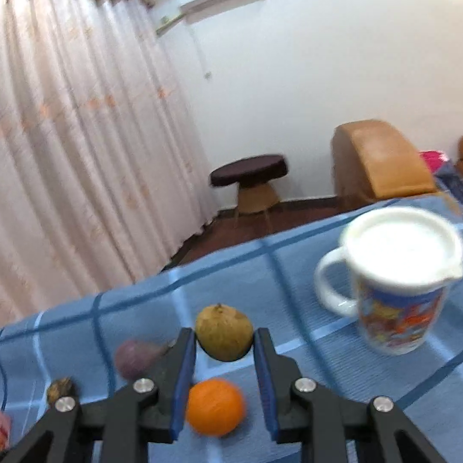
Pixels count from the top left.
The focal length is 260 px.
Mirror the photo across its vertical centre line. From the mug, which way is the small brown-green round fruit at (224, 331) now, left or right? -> right
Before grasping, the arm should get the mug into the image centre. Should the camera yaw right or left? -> right
